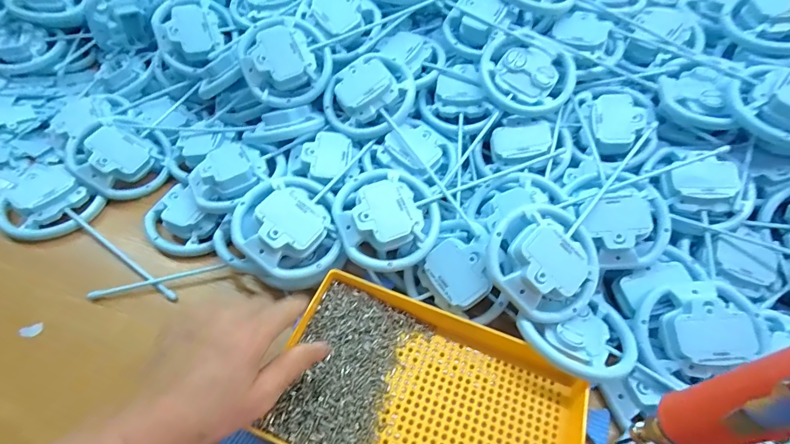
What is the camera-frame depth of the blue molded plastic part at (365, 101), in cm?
42.9
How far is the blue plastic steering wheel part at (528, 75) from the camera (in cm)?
43.9
